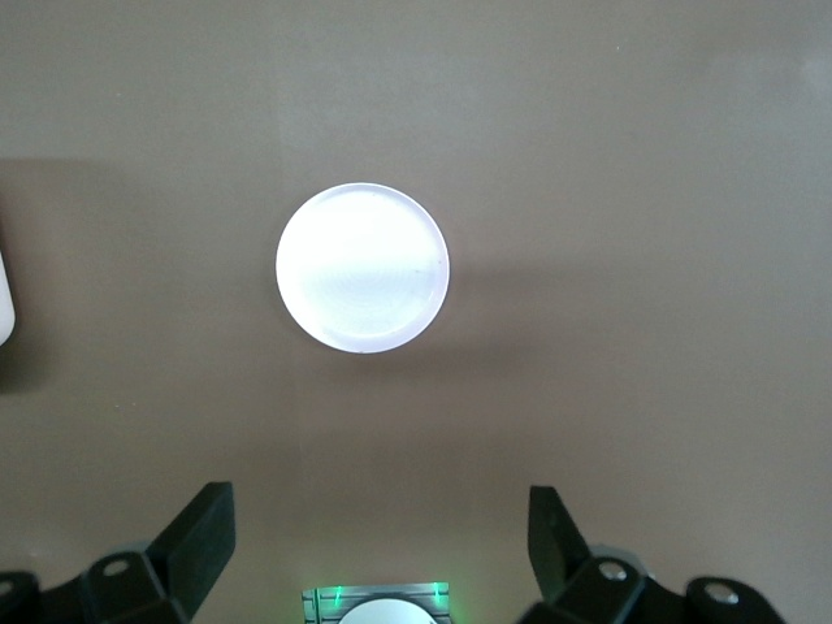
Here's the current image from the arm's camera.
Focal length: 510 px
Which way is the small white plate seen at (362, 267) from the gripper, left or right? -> Left
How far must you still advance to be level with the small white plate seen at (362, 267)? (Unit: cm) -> 40.1 centimeters
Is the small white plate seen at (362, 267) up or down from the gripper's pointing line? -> Up
